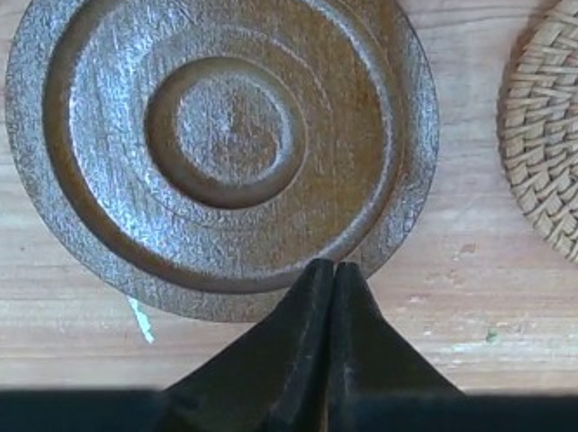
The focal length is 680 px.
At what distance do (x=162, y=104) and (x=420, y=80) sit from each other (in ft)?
0.214

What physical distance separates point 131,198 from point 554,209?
11.4 cm

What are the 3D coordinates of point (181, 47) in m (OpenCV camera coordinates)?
(-0.026, -0.041, 0.167)

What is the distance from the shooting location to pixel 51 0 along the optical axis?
165 mm

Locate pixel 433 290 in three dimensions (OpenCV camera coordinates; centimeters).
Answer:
(4.3, 2.2, 19.8)

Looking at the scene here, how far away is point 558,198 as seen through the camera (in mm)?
177

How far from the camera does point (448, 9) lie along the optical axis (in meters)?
0.166

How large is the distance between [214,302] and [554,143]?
0.103 m

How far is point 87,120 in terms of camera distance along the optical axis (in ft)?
0.581

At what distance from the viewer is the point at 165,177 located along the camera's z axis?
18.2 centimetres

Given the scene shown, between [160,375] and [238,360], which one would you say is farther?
[160,375]

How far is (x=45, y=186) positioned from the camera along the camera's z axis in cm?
18.5

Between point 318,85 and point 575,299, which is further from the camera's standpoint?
point 575,299

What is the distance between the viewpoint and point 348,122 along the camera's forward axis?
0.557ft

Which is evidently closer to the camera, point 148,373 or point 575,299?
point 575,299

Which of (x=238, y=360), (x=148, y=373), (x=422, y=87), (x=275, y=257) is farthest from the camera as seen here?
(x=148, y=373)

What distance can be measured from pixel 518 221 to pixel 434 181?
0.089ft

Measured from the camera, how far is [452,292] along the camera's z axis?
197 millimetres

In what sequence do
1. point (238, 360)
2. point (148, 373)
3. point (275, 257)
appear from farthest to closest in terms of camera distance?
point (148, 373), point (275, 257), point (238, 360)

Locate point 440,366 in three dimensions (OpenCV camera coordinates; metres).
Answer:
(0.047, 0.047, 0.208)

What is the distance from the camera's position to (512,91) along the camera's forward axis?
167 mm

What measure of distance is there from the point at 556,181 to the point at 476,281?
0.129 ft

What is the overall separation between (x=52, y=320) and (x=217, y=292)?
0.185ft
